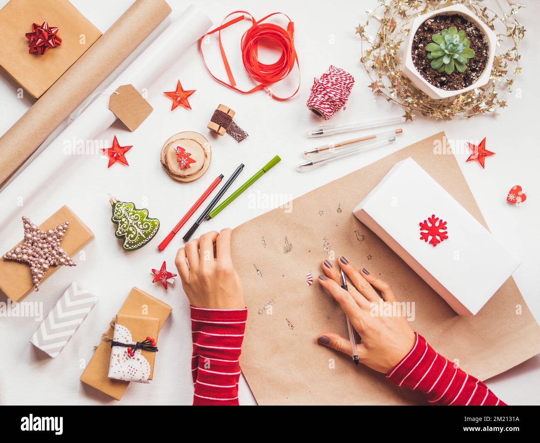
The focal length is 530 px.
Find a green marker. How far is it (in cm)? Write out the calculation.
Location: (243, 187)
Edge pixels: (206, 219), (278, 157)
Apparent size = sqrt((278 - 206)**2 + (219 - 157)**2) = 95 px
Real size ~ 13.8 cm
Distance = focal length * real size / apparent size = 530 * 13.8 / 95 = 77.0 cm
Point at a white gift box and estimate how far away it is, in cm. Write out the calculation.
Location: (444, 260)
Edge pixels: (379, 184), (494, 293)
Apparent size = sqrt((494 - 379)**2 + (293 - 184)**2) = 158 px
Real size ~ 22.1 cm
Distance = focal length * real size / apparent size = 530 * 22.1 / 158 = 74.1 cm
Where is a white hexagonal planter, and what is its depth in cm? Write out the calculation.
Location: (421, 79)
Edge pixels: (413, 85), (482, 21)
Apparent size = sqrt((482 - 413)**2 + (85 - 21)**2) = 94 px
Real size ~ 12.9 cm
Distance = focal length * real size / apparent size = 530 * 12.9 / 94 = 72.7 cm
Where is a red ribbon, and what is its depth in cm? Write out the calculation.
Location: (253, 54)
Edge pixels: (207, 32), (299, 69)
Apparent size = sqrt((299 - 207)**2 + (69 - 32)**2) = 99 px
Real size ~ 14.3 cm
Distance = focal length * real size / apparent size = 530 * 14.3 / 99 = 76.6 cm
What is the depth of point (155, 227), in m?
0.735
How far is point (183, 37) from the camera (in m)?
0.736
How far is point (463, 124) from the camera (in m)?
0.794
